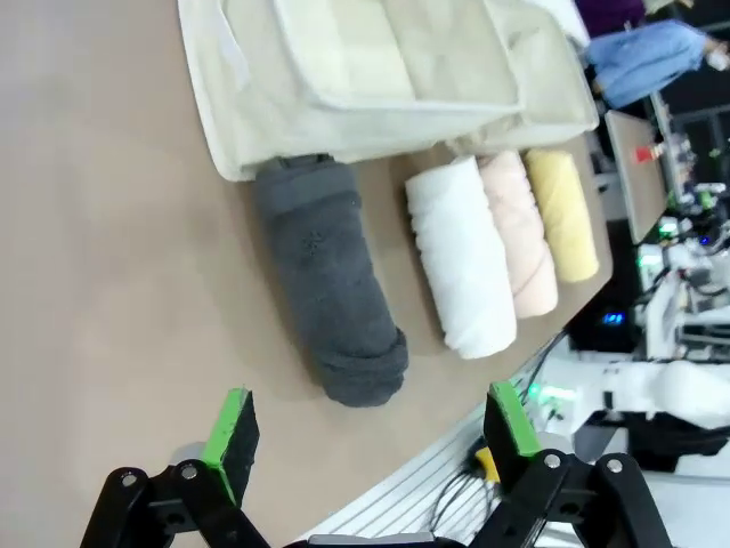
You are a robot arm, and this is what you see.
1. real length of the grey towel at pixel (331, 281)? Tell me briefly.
Lengthwise, the grey towel at pixel (331, 281) comes in at around 20.2 centimetres.
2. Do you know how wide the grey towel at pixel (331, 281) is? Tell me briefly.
To grasp the grey towel at pixel (331, 281), the gripper must open about 7.2 centimetres.
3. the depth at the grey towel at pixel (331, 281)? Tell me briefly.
Looking through the camera, the grey towel at pixel (331, 281) is about 29.7 centimetres away.
